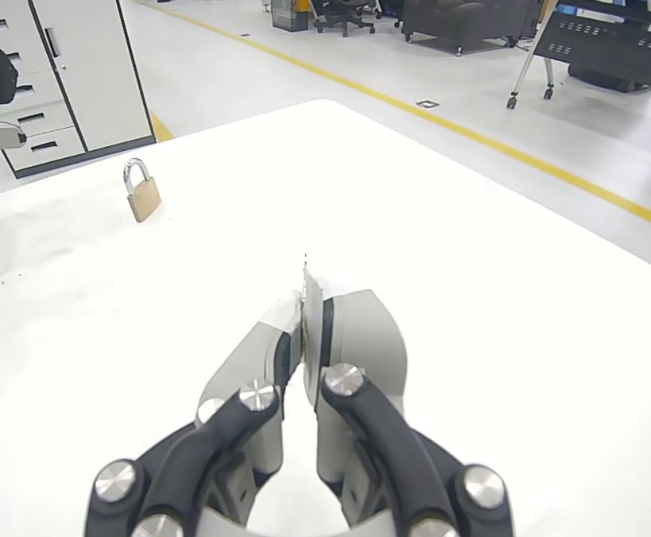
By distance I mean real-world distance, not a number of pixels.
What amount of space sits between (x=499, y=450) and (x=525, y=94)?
340.8 centimetres

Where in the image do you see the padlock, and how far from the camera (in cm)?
[141,193], 40.6 cm

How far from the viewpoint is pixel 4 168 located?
2001mm

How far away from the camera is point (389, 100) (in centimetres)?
286.1

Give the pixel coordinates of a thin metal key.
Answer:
[305, 276]

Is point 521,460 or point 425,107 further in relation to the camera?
point 425,107

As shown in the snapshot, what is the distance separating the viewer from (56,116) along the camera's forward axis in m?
1.865

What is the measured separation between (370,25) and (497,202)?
5374 mm

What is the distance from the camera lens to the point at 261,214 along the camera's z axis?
1.386ft

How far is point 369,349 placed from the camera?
100 millimetres

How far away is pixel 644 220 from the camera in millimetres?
1712

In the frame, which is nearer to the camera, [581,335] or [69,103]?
[581,335]

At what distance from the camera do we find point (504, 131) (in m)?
2.447

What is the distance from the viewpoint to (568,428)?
9.70 inches

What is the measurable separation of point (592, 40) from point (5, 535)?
3.184 meters

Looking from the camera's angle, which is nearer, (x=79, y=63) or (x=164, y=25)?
(x=79, y=63)

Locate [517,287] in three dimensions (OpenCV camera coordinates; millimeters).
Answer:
(167, 17, 342)

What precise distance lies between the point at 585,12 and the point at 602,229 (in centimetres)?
167.2

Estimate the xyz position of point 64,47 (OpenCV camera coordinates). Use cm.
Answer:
(-126.2, -109.6, 171.8)
